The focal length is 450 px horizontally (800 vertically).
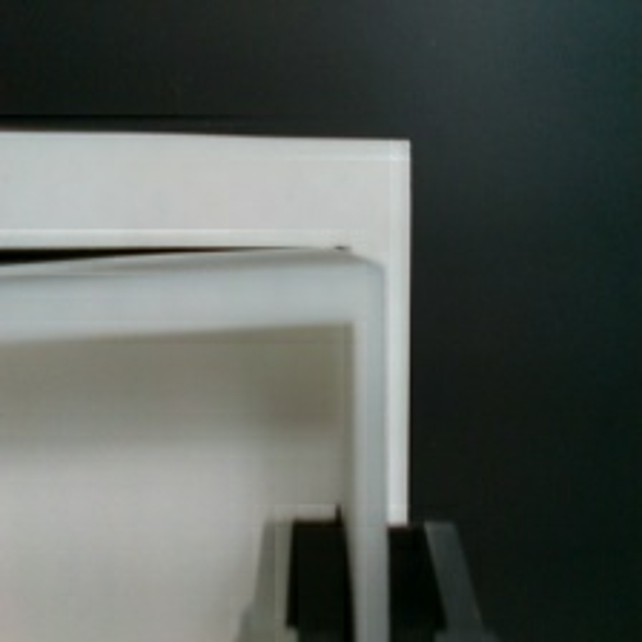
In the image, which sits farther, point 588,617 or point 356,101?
point 588,617

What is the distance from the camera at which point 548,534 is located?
7.82 inches

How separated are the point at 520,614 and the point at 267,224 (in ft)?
0.484

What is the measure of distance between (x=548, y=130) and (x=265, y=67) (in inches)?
4.57

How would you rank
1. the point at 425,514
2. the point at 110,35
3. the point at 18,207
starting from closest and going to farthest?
the point at 18,207, the point at 110,35, the point at 425,514

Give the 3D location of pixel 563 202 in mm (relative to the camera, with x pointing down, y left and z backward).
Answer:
(-27, -99, -189)

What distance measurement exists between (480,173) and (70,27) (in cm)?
16.0

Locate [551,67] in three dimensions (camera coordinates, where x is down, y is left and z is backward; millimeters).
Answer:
(-57, -92, -185)

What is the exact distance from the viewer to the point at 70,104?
167mm

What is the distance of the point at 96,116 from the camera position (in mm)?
169

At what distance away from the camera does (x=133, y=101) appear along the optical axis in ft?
0.557

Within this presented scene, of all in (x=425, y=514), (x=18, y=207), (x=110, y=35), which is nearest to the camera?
(x=18, y=207)

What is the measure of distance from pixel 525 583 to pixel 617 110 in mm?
119

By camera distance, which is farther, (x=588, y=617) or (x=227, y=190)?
(x=588, y=617)

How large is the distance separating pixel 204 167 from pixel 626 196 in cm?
17.2

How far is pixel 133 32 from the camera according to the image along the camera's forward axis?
16.8cm

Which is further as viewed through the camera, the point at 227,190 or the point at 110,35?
the point at 110,35

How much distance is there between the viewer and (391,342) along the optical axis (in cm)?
15.5

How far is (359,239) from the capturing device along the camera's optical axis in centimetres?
15.2

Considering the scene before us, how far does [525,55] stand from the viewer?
0.184m

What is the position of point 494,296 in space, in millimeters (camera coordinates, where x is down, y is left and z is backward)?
(-5, -70, -189)

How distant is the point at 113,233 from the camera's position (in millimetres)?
143
